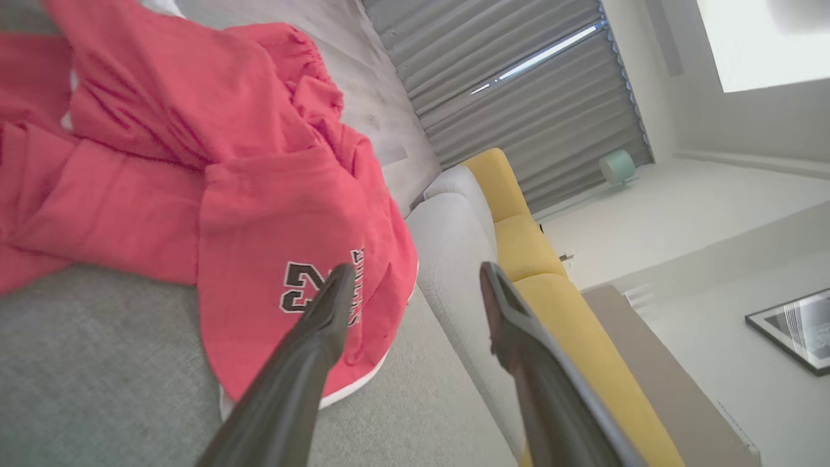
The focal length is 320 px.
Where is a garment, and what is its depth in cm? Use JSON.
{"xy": [209, 187], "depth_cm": 12.4}
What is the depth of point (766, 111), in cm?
198.0
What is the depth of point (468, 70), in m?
3.234
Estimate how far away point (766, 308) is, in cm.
146.9
